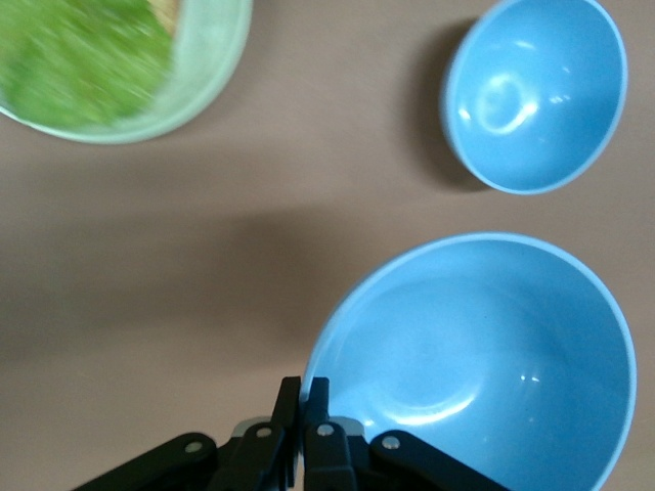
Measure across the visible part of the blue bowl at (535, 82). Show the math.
True size ≈ 13.2 cm
Edge pixels: (442, 97), (625, 97)
Size in pixels = 625 - 442 = 183 px
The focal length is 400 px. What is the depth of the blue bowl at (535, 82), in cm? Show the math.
Depth = focal length · true size / size in pixels = 400 · 13.2 / 183 = 28.9 cm
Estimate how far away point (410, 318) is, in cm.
17.7
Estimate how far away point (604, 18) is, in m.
0.261
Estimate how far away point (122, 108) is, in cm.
25.1
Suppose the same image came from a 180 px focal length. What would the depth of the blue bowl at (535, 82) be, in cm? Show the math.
Depth = focal length · true size / size in pixels = 180 · 13.2 / 183 = 13.0 cm
